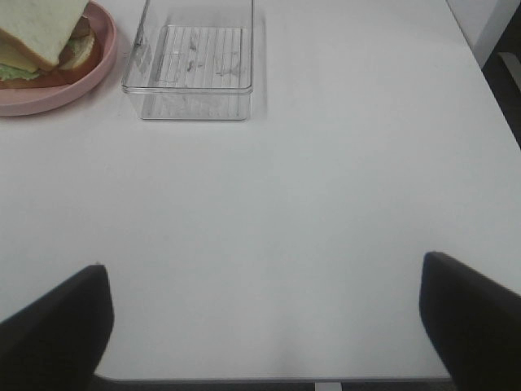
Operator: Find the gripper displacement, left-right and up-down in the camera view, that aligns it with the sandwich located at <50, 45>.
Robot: Left by 22.2 cm, then up by 5.1 cm
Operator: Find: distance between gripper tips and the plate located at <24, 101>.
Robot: Approximately 40.6 cm
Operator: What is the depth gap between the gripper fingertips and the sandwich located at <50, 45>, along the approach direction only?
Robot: Approximately 37.5 cm
